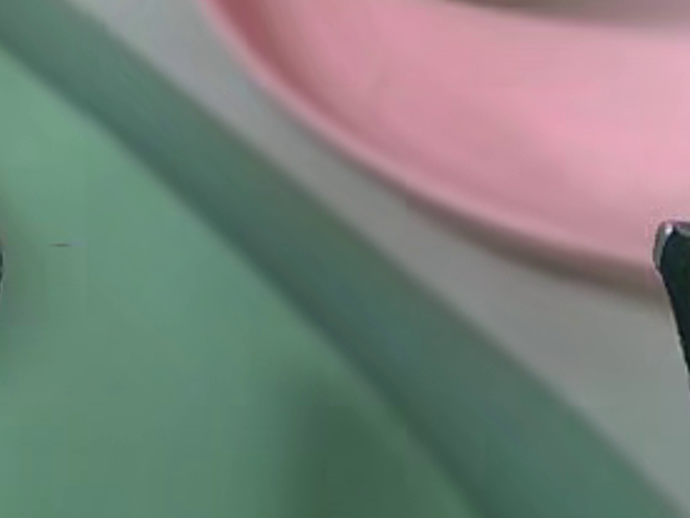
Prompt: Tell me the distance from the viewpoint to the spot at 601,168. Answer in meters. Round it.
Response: roughly 0.19 meters

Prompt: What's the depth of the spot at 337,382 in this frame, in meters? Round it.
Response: roughly 0.16 meters

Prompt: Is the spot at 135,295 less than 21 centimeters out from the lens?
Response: yes

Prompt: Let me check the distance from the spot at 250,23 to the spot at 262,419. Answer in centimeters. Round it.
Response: roughly 8 centimeters

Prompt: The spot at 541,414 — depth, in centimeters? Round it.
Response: roughly 15 centimeters

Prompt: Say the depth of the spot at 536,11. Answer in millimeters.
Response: roughly 207 millimeters

